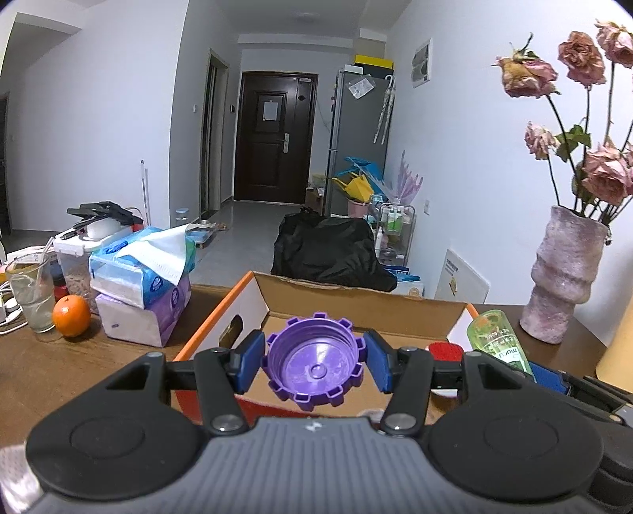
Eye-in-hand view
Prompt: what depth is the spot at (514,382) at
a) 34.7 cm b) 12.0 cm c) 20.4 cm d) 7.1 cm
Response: d)

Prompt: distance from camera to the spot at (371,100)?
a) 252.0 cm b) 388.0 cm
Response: a)

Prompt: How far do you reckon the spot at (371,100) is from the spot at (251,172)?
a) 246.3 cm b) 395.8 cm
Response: a)

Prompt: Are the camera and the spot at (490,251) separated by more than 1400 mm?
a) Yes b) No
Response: b)

